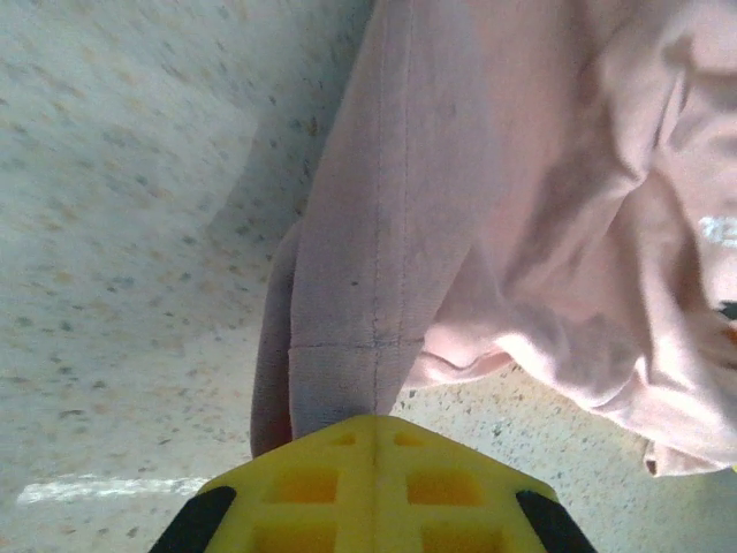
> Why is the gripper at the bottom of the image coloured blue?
It is yellow, not blue.
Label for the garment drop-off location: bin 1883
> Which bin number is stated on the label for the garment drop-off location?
The label states bin 1883.
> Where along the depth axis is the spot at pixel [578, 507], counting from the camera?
Roughly 11.0 inches.
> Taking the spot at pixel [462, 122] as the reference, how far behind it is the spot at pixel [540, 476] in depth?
Roughly 5.8 inches.
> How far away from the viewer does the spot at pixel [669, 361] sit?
Roughly 8.6 inches.
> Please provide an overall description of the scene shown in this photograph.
A rumpled garment lies on a pale, speckled surface, with part of it raised towards the camera. A gripper is positioned at the lower edge of the view, where it meets the fabric. Bright light falls across the scene, leaving shadows in the folds.
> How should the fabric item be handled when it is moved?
Grip it firmly and lift slowly.
